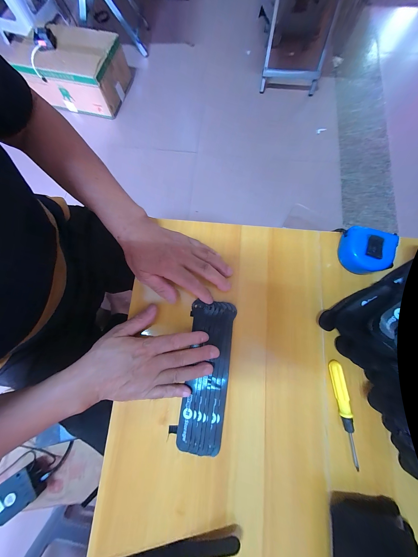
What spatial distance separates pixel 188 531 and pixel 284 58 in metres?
1.894

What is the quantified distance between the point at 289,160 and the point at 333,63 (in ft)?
2.073

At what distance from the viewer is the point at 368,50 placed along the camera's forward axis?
106.8 cm

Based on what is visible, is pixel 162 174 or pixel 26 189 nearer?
pixel 26 189

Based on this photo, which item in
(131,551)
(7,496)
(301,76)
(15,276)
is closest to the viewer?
(131,551)

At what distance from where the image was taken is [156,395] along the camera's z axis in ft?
0.835

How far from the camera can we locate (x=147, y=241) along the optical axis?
26.8 centimetres

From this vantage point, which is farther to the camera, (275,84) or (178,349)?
(275,84)

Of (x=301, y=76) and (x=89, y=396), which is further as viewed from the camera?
(x=301, y=76)

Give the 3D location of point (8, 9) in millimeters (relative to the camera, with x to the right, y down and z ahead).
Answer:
(-998, -1335, 961)

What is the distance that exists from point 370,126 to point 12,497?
1.879m

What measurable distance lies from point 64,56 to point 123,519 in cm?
152.8

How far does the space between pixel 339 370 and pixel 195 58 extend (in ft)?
5.774

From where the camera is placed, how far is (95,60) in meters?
0.852

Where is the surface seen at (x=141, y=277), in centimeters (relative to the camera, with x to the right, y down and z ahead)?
(-9.7, 0.0, 27.4)

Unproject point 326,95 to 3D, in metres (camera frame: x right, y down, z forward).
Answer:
(0.648, -1.005, 1.061)

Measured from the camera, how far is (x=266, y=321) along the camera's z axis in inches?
11.82

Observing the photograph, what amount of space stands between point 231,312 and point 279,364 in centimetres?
10.5

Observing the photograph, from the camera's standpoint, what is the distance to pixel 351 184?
911mm

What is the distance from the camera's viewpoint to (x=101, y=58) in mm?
866

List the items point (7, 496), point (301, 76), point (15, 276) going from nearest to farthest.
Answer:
point (15, 276), point (7, 496), point (301, 76)

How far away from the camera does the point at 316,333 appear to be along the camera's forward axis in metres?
0.285

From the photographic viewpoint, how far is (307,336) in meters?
0.286
